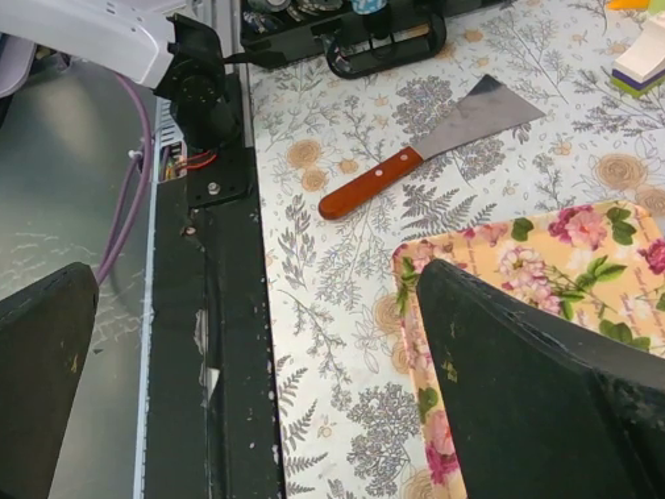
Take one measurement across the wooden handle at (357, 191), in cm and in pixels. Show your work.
Actual size ≈ 11.5 cm
Edges: (322, 214), (417, 153)
Size in the image = √((417 − 322)² + (214 − 153)²) = 113 px
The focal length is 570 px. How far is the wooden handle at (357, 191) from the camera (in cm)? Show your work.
Distance = focal length × actual size / size in the image = 570 × 11.5 / 113 = 58.0 cm
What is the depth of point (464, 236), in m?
0.506
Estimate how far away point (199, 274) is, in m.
0.584
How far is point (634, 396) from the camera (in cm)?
6.7
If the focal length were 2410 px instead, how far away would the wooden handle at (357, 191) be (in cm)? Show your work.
Distance = focal length × actual size / size in the image = 2410 × 11.5 / 113 = 245.3 cm
